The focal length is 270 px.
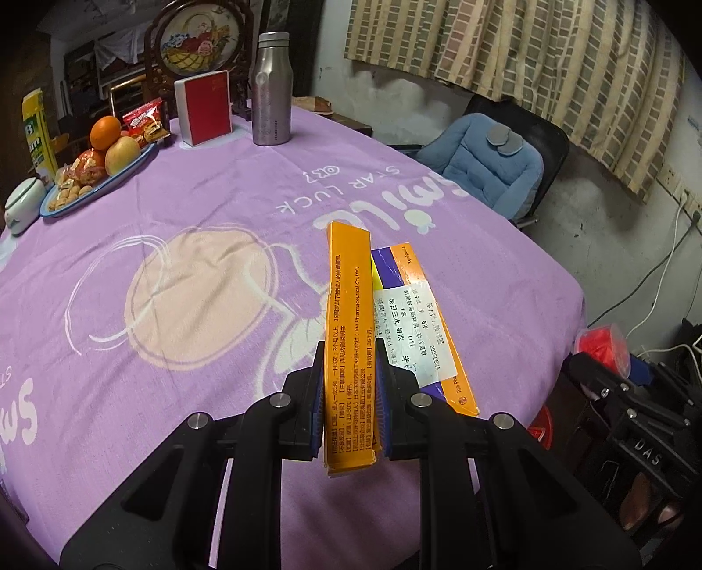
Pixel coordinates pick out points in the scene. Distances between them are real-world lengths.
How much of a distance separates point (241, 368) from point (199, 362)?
3.3 centimetres

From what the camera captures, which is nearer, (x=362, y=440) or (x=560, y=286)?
(x=362, y=440)

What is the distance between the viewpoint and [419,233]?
0.29 m

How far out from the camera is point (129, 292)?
0.19 meters

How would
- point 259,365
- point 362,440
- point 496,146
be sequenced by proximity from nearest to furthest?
point 362,440
point 259,365
point 496,146

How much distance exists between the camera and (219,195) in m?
0.30

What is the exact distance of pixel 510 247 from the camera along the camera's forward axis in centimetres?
28.6

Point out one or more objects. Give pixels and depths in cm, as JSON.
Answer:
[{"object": "big table", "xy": [198, 272], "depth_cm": 21.9}, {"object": "red box", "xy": [204, 108], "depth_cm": 38.1}, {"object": "steel bottle", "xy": [271, 90], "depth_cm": 34.7}, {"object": "flat orange medicine box", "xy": [347, 333], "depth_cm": 10.3}]

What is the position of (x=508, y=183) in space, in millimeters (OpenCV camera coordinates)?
(462, -290, 667)

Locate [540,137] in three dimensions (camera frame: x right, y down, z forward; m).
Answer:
(0.553, -0.424, 0.567)

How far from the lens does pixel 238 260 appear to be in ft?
0.77

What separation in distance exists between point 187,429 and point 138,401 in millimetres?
142

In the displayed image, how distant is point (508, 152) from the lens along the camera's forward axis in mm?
636

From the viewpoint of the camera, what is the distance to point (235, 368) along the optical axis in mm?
169

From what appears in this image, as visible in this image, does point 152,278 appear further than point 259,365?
Yes

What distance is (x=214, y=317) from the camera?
0.632ft

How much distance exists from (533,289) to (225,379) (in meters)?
0.30

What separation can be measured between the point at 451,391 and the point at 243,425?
0.09 metres
